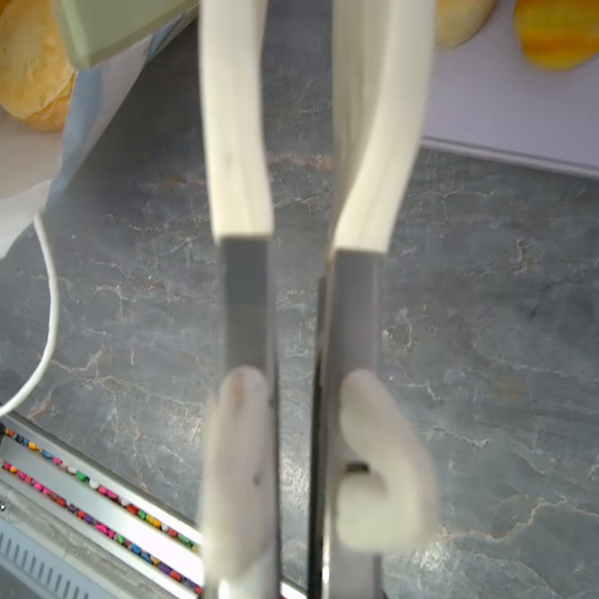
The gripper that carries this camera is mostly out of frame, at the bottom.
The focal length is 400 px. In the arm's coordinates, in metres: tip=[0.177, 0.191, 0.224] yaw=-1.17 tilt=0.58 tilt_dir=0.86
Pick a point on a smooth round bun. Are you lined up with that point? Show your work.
Smooth round bun: at (31, 72)
Spot straight below the gripper: (365, 428)
Gap right in the picture: about -0.238 m
Gap up in the picture: about 0.253 m
Picture right, in the arm's axes = (cos(yaw), sin(yaw)) = (cos(-1.17), sin(-1.17)) = (0.390, -0.921)
Picture up, in the arm's axes = (-sin(yaw), cos(yaw)) = (0.921, 0.390)
Move = gap right * picture right + gap up * picture up = -0.238 * (0.390, -0.921) + 0.253 * (0.921, 0.390) = (0.140, 0.318) m
New position = tip + move = (0.177, 0.191) + (0.140, 0.318) = (0.317, 0.509) m
Distance to move = sqrt(0.140^2 + 0.318^2) = 0.347 m
Lined up (within 0.02 m)? 0.347 >= 0.02, so no
